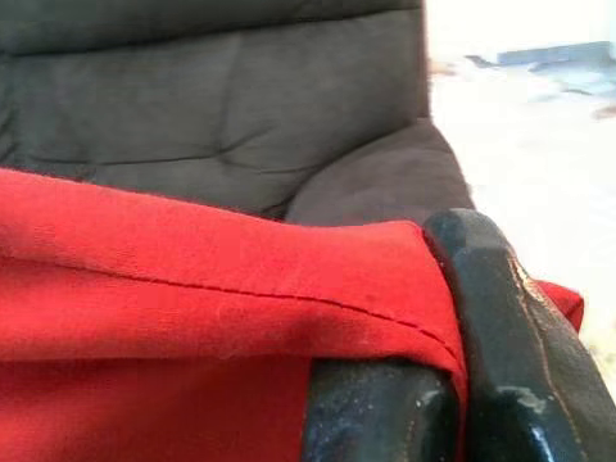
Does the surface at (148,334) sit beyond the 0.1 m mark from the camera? no
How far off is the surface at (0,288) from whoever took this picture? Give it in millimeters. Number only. 72
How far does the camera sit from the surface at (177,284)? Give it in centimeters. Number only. 6.3
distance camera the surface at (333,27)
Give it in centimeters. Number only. 83.0
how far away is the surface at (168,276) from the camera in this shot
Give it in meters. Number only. 0.063
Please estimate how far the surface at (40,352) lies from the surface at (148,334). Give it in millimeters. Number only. 19
